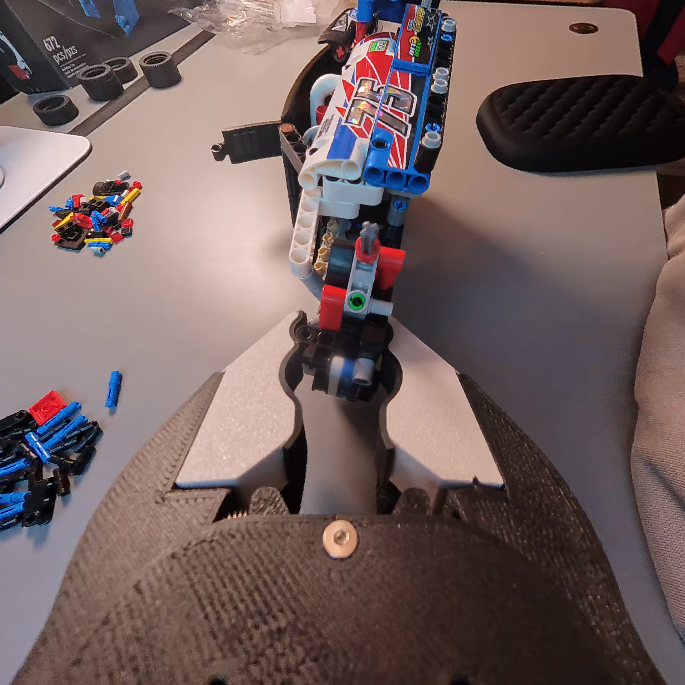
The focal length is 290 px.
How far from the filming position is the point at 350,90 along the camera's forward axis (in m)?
0.119

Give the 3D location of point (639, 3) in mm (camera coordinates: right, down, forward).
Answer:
(655, -746, 633)

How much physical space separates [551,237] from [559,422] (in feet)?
0.494

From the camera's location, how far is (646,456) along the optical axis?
142 mm

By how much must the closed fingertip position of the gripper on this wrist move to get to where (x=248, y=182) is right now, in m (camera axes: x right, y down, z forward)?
(-0.092, -0.142, 0.128)

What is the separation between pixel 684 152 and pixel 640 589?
1.147 feet

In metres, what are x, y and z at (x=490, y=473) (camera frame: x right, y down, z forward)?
(0.033, 0.030, 0.065)

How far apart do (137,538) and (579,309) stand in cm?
25.5

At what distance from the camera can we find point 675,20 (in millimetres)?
641

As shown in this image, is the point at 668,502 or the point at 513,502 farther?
the point at 668,502

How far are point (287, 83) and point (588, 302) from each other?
0.421m

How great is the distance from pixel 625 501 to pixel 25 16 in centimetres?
71.4

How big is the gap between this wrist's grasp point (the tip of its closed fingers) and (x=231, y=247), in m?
0.146

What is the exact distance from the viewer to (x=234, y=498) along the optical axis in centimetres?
6.3

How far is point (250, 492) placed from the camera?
0.064m

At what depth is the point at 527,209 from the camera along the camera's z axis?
244mm

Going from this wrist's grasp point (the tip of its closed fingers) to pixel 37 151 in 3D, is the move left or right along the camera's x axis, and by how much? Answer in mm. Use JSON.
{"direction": "left", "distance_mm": 337}

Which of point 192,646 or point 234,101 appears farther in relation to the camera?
point 234,101

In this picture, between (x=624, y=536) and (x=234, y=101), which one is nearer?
(x=624, y=536)

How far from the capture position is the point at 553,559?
51 millimetres

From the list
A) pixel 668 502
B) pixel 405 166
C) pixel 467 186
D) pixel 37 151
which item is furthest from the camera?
pixel 37 151

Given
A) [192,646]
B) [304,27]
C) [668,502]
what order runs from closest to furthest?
[192,646] < [668,502] < [304,27]

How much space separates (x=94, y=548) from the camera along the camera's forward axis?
52mm

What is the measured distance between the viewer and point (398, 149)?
0.333 feet

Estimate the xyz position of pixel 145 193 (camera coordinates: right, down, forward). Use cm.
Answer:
(-19.2, -14.5, 28.1)

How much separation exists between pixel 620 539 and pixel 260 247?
0.945 ft

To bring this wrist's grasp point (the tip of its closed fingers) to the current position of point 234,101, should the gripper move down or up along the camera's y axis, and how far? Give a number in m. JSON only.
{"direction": "up", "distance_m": 0.280}
